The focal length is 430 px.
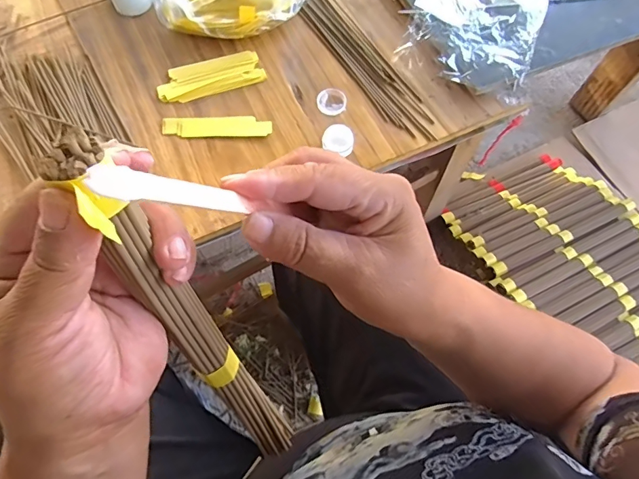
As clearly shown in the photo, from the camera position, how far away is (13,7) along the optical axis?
59.8 centimetres

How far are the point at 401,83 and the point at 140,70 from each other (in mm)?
352

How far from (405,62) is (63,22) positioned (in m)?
0.491

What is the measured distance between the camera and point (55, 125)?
0.514 meters

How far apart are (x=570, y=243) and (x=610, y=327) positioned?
5.85 inches

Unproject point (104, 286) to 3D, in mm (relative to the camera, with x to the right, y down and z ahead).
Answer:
(-95, 20, 194)

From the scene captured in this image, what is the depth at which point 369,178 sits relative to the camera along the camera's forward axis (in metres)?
0.191

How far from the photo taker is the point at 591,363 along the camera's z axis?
29.3 centimetres

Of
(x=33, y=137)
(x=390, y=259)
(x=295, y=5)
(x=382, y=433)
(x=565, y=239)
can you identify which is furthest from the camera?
(x=565, y=239)

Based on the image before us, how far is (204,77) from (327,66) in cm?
16.6

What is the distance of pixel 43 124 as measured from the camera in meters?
0.512

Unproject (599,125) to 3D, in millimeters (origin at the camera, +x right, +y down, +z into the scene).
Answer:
(656, -271, 988)

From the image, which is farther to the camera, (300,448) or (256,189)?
(300,448)

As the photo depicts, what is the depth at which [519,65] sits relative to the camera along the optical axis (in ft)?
1.768

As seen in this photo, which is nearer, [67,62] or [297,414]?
[67,62]

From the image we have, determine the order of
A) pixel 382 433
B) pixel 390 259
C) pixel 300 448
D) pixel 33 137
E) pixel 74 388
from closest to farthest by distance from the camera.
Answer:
1. pixel 74 388
2. pixel 390 259
3. pixel 382 433
4. pixel 300 448
5. pixel 33 137

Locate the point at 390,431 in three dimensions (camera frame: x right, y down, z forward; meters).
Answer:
(0.045, 0.121, 0.291)

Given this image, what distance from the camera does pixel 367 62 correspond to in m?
0.565

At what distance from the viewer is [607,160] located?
972mm

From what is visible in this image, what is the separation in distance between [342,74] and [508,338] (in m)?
0.423

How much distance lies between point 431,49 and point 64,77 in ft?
1.613

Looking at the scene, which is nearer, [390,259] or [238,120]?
[390,259]

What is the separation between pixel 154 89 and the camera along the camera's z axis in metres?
0.548
